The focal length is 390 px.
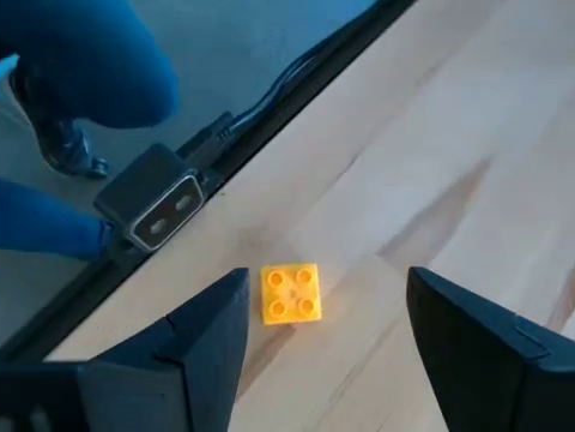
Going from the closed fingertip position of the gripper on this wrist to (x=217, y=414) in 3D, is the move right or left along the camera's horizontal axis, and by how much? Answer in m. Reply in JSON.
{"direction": "left", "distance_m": 0.027}

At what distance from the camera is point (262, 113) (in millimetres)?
262

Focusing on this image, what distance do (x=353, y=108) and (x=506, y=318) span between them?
0.729 feet

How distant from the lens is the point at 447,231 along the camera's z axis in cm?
25.7

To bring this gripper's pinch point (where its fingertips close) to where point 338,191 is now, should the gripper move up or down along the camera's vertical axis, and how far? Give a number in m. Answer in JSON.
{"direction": "up", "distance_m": 0.035}

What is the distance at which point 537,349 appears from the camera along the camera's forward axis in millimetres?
61

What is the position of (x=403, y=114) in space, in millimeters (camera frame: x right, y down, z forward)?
(83, -72, 276)

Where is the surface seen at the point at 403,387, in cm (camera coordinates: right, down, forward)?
(6.9, 10.2, 22.8)

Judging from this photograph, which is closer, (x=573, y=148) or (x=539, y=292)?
(x=539, y=292)

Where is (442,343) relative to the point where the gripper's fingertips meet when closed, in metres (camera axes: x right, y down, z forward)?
(0.020, 0.009, -0.025)

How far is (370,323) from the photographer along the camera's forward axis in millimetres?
236

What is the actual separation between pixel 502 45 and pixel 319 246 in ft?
0.73

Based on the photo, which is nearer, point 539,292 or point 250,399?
point 250,399

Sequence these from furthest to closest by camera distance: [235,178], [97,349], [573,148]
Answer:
[573,148], [235,178], [97,349]

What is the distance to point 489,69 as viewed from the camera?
0.29 metres

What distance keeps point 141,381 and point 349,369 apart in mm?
201

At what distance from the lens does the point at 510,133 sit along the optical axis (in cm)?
28.1

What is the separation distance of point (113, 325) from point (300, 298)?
0.11 metres

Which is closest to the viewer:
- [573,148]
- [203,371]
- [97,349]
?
[203,371]

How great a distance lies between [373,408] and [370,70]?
227 millimetres

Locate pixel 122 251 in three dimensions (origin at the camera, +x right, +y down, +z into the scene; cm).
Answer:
(-9.7, 2.1, 23.0)

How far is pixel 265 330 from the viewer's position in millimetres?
229

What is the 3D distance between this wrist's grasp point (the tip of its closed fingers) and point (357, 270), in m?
0.14

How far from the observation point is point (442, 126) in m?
0.28

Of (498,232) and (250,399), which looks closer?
(250,399)

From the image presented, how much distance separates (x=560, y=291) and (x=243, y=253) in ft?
0.69

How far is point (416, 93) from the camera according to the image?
282 mm
